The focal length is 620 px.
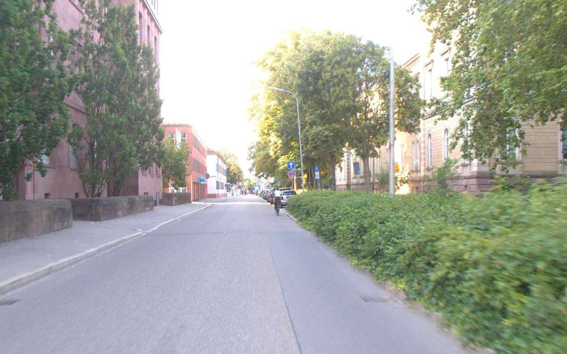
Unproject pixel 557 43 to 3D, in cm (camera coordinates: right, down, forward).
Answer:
(1199, -557, 2758)

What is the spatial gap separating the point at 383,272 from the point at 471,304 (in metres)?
3.59

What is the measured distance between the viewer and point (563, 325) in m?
5.28

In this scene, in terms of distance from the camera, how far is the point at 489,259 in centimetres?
644

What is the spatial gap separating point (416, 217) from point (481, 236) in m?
4.23

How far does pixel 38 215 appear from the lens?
1948cm

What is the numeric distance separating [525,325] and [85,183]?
94.4 ft

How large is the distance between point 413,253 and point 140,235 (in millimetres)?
15208

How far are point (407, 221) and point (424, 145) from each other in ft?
182

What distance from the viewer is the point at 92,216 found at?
2782 centimetres

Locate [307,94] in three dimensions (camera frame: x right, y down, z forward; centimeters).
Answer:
(123, -396, 3140)

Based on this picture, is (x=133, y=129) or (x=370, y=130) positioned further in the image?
(x=133, y=129)

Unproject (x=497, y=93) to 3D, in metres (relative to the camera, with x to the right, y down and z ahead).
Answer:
(11.61, -4.34, 34.11)

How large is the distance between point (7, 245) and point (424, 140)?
177 feet

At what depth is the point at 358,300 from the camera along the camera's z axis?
9.08 meters

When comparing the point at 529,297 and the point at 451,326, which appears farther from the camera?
the point at 451,326

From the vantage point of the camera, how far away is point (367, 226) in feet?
43.2

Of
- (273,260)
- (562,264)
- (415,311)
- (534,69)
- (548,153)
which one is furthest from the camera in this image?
(548,153)

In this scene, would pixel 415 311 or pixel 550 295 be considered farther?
pixel 415 311

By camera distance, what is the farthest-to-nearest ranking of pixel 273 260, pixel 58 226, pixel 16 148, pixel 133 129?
pixel 133 129 → pixel 58 226 → pixel 16 148 → pixel 273 260

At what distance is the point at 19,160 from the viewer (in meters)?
18.8

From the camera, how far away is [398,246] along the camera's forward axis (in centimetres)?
1103

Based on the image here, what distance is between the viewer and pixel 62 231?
21825 millimetres
